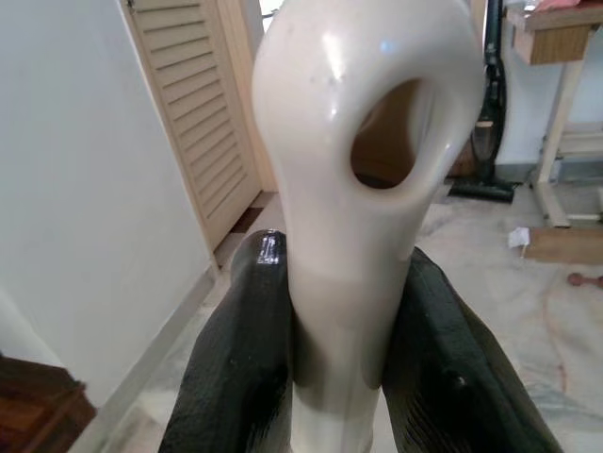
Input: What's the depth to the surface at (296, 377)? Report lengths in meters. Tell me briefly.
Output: About 0.078 m.
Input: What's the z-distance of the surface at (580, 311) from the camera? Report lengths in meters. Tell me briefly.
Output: Somewhere near 1.018 m.
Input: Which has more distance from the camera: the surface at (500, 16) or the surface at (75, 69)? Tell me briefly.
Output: The surface at (500, 16) is further away.
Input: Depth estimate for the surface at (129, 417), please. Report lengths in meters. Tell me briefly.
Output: About 0.967 m from the camera.
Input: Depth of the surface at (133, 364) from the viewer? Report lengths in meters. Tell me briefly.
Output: Roughly 1.001 m from the viewpoint.
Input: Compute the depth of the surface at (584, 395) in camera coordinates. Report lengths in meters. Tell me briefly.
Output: That's 0.849 m.
